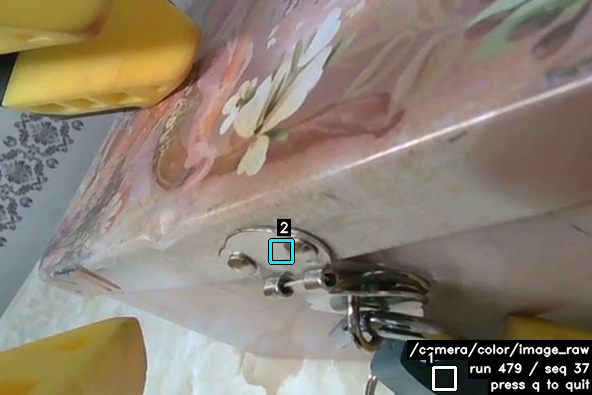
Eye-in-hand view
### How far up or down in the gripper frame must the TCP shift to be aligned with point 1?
You need 0.5 inches down.

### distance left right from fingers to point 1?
1.0 inches to the right, more or less.

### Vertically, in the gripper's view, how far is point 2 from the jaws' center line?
A correction of 0.9 inches up.

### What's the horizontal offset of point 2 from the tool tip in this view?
Estimate: 0.3 inches to the left.

